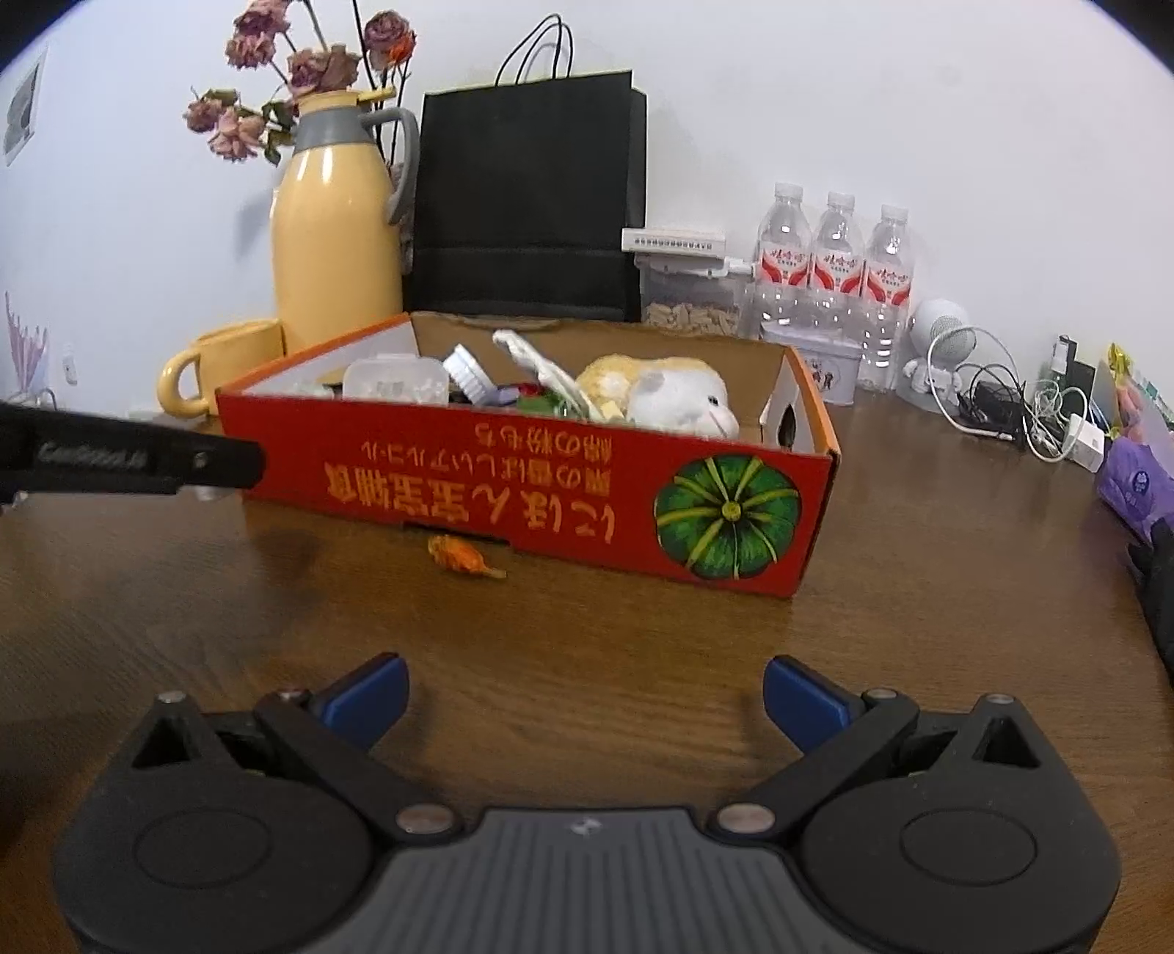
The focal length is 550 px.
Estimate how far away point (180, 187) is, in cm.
67.3
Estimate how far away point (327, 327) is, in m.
0.468
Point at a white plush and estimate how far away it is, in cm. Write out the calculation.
Pixel: (682, 402)
Edges: (628, 397), (727, 405)
Apparent span = √((727 - 628)² + (405 - 397)²) = 99 px
Real span ≈ 5.6 cm
Depth = focal length × real span / apparent span = 550 × 5.6 / 99 = 31.1 cm
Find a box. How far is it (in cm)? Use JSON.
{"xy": [727, 514], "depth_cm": 21.6}
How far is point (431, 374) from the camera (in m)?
0.302
